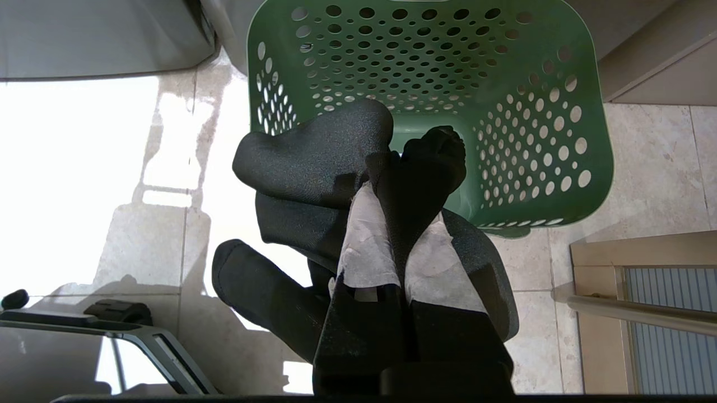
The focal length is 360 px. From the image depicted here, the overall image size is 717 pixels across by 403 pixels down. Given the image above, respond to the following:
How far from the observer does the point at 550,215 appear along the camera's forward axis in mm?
443

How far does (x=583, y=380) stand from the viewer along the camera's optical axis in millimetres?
645

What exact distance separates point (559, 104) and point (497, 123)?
0.137m

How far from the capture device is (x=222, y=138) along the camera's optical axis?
2.191 feet

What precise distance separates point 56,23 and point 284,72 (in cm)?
34.3

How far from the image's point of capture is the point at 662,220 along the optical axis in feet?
2.335

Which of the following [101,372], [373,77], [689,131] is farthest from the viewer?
[689,131]

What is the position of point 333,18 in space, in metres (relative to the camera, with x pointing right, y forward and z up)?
(-0.032, 0.436, 0.218)

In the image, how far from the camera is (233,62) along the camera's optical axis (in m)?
0.651

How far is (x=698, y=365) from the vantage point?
1.496ft

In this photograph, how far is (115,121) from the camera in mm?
659

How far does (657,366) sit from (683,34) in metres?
0.493

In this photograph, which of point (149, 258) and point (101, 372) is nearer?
point (101, 372)

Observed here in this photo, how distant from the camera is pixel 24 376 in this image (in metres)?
0.373

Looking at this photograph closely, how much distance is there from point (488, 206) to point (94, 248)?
2.216ft

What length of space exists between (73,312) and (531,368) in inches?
30.87

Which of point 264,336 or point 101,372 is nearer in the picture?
point 101,372

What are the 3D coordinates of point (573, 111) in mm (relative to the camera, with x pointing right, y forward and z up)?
(256, 436, 108)

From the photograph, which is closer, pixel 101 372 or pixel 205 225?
pixel 101 372

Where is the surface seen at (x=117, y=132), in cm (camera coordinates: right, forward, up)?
(-43.7, 65.6, 12.5)

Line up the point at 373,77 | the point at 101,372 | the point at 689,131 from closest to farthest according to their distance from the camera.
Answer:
the point at 101,372
the point at 373,77
the point at 689,131

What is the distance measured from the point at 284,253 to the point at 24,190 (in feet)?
1.507

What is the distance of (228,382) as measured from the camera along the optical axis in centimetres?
59.5
